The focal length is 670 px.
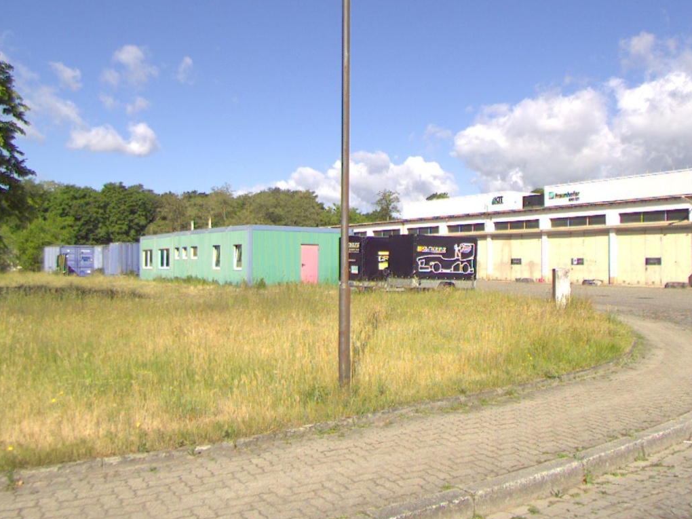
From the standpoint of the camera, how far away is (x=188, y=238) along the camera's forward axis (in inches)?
1440

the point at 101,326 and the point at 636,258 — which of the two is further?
the point at 636,258

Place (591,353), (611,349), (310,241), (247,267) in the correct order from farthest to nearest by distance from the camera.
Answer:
(310,241), (247,267), (611,349), (591,353)

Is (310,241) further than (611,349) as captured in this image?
Yes

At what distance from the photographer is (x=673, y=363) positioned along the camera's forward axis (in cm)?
955

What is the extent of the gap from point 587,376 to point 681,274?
129ft

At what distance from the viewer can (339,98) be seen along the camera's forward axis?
6.51 m

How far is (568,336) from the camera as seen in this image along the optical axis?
33.6ft

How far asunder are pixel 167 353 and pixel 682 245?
1675 inches

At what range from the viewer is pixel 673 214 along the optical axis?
43918 millimetres

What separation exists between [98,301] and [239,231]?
17.9 meters

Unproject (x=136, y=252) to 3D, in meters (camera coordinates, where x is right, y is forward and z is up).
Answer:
(-14.75, 46.18, 0.46)

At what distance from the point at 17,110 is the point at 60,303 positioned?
19.6 feet

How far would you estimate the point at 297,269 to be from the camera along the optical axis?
106 ft

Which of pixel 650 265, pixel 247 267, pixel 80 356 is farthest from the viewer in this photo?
pixel 650 265

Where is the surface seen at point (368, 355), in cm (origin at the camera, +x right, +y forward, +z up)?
(25, 779, -106)

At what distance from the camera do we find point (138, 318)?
40.6ft

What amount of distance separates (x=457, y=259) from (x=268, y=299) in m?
11.8

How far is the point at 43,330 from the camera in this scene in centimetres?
987

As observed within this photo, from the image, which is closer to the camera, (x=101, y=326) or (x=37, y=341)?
(x=37, y=341)

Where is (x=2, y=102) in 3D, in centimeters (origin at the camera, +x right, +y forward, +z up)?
(-831, 1572, 365)

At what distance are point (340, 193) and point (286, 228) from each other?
25.9m

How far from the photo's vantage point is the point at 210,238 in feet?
112
